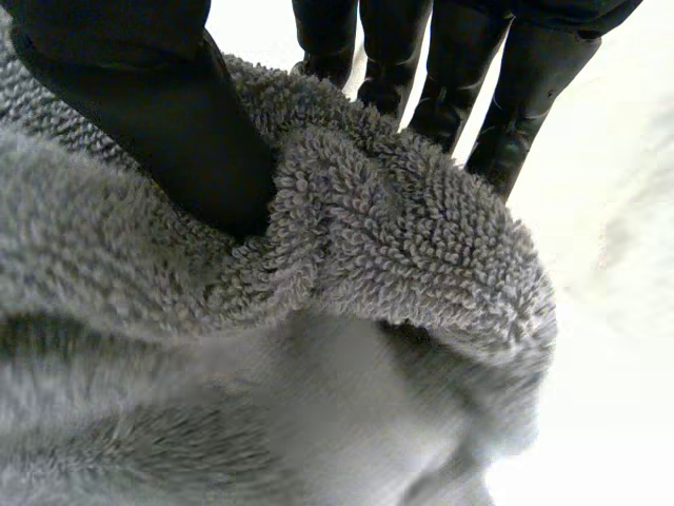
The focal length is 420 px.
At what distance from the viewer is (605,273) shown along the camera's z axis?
56.0 cm

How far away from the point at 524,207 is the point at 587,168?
9.7 cm

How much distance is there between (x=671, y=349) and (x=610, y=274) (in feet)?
0.363

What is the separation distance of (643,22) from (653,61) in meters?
0.056

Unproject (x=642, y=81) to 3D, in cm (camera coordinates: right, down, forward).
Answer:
(40.8, -22.1, 54.2)

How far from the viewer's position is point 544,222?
0.615 meters

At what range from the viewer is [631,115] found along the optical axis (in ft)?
1.797

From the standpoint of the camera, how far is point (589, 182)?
0.578m

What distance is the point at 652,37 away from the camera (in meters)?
0.537

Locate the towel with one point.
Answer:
[401, 242]

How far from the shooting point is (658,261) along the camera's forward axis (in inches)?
20.55

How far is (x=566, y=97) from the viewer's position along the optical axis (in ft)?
1.977

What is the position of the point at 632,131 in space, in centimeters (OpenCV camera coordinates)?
(39.8, -15.7, 54.6)

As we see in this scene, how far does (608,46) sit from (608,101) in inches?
3.02

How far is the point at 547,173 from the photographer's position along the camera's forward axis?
61.6 cm
